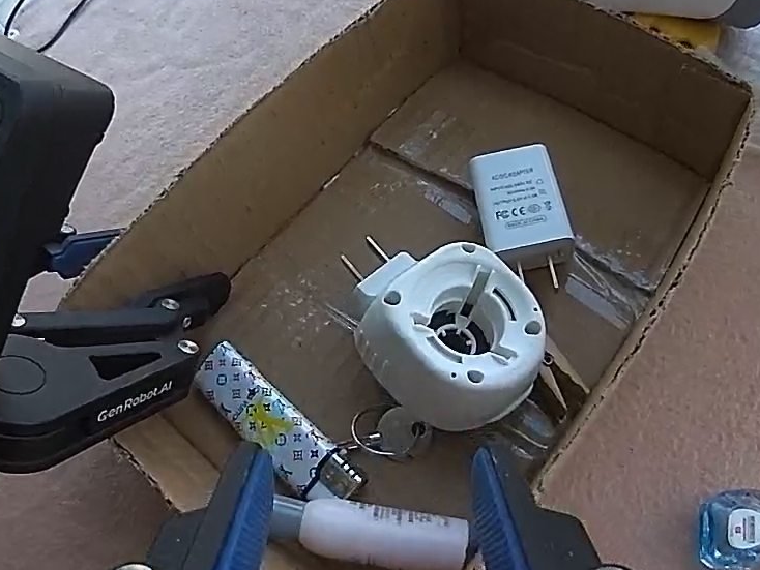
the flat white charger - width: 0.035 metres
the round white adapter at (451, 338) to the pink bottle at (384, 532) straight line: 0.068 metres
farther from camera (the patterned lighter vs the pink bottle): The patterned lighter
